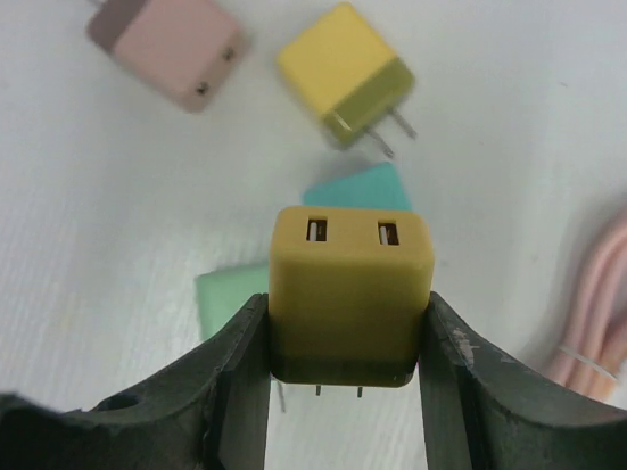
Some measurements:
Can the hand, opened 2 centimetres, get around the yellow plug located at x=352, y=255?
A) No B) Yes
A
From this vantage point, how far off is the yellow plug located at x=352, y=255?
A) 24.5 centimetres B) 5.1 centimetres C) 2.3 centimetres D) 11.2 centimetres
D
